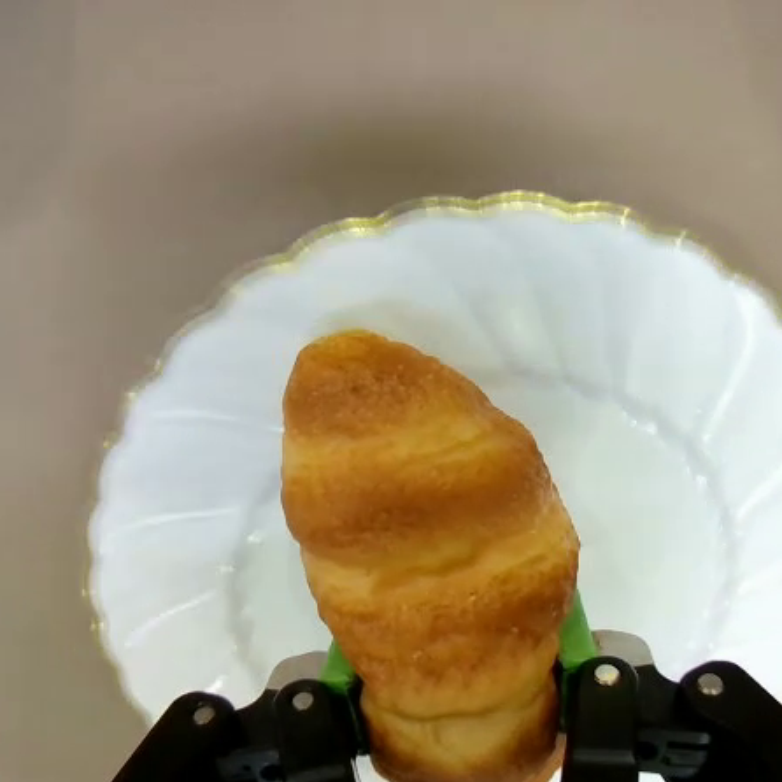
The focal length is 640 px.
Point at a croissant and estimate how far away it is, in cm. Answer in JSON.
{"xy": [430, 525], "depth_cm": 10.3}
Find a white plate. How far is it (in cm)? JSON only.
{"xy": [679, 411], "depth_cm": 14.7}
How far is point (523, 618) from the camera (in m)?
0.105
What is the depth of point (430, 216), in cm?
12.4
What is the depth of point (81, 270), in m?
0.141
